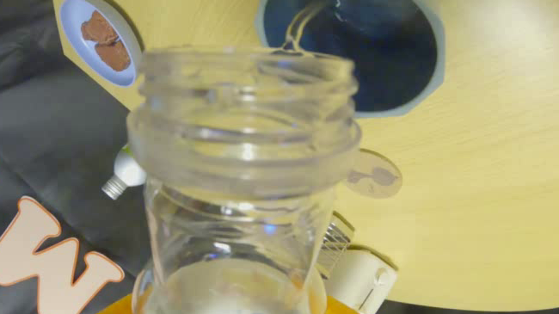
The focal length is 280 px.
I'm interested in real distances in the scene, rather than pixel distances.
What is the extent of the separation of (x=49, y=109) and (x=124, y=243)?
0.448 m

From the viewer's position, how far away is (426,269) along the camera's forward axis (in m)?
0.478

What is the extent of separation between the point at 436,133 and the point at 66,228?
2.495 ft

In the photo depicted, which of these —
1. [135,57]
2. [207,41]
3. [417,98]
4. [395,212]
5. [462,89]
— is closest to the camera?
[417,98]

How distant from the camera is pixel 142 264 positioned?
0.609 meters

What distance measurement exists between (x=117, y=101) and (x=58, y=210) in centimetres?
35.8

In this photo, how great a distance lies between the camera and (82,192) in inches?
22.07

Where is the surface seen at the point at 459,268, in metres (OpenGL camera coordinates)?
(0.357, -0.226, -0.414)

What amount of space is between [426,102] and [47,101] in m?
0.785

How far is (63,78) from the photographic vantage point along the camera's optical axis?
55.1cm

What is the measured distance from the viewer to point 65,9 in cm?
27.4

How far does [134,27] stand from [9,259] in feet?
2.325

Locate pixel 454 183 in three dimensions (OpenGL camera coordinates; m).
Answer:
(0.212, -0.031, -0.289)

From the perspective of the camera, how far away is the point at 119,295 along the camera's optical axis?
0.560 meters

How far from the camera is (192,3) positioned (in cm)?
24.4

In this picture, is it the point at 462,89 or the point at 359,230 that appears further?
the point at 359,230

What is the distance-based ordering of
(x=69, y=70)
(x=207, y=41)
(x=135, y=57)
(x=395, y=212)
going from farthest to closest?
1. (x=69, y=70)
2. (x=395, y=212)
3. (x=135, y=57)
4. (x=207, y=41)

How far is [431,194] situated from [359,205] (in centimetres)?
13.2

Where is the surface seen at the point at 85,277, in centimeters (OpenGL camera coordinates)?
(-47.9, -34.9, -52.4)

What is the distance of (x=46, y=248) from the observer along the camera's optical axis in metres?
0.483

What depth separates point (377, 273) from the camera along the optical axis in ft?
1.379

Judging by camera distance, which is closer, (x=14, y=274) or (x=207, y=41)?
(x=207, y=41)

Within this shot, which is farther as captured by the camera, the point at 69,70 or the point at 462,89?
the point at 69,70
